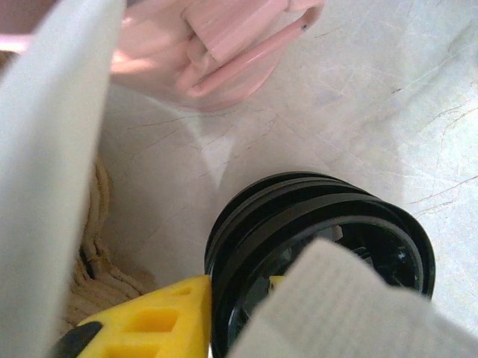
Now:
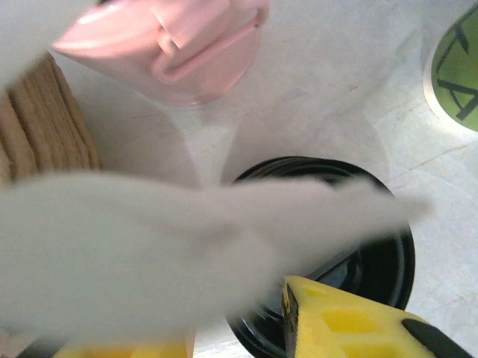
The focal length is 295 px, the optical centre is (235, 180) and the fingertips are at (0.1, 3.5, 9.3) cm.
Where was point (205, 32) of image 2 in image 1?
[246, 39]
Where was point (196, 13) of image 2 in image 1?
[243, 15]
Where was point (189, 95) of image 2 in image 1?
[210, 102]
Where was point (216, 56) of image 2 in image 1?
[251, 63]
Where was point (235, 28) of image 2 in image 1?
[277, 30]
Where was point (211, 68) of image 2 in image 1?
[241, 75]
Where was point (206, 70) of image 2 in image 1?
[235, 78]
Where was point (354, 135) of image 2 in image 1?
[395, 144]
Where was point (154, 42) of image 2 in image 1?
[183, 53]
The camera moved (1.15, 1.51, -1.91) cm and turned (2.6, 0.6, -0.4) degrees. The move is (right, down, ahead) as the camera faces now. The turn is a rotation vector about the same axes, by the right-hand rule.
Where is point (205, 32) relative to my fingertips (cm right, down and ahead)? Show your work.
In image 1: (246, 39)
Lens distortion: small
Corrected for the turn = (246, 39) rotated by (-2.6, -0.6, 0.4) degrees = (244, 55)
Shift in x = 244 - 205 = 39 px
Pixels from centre = 244 - 235 = 9 px
Depth = (focal length × move right - pixels from centre × move ahead) / shift = (295 × 1.15 - 9 × (-1.91)) / 39 = (339.25 - (-17.19)) / 39 = 356.44 / 39 = 9.1 cm
Right of the camera = (x - centre x) × depth / focal length = (205 - 235) × 9.1 / 295 = -0.9 cm
Down from the camera = (y - centre y) × depth / focal length = (32 - 180) × 9.1 / 295 = -4.6 cm
From the fingertips = (right, down, depth) - fingertips = (-0.9, -4.6, 9.1) - (0.1, 3.5, 9.3) = (-1.0, -8.1, -0.2) cm
Would closing now pinch that exact spot? no
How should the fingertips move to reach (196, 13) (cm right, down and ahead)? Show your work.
In image 1: (243, 15)
Lens distortion: small
Corrected for the turn = (243, 15) rotated by (-2.6, -0.6, 0.4) degrees = (241, 32)
Shift in x = 241 - 196 = 45 px
Pixels from centre = 241 - 235 = 6 px
Depth = (focal length × move right - pixels from centre × move ahead) / shift = (295 × 1.15 - 6 × (-1.91)) / 45 = (339.25 - (-11.46)) / 45 = 350.71 / 45 = 7.8 cm
Right of the camera = (x - centre x) × depth / focal length = (196 - 235) × 7.8 / 295 = -1.0 cm
Down from the camera = (y - centre y) × depth / focal length = (13 - 180) × 7.8 / 295 = -4.4 cm
From the fingertips = (right, down, depth) - fingertips = (-1.0, -4.4, 7.8) - (0.1, 3.5, 9.3) = (-1.1, -7.9, -1.5) cm
Would closing now pinch that exact spot? no
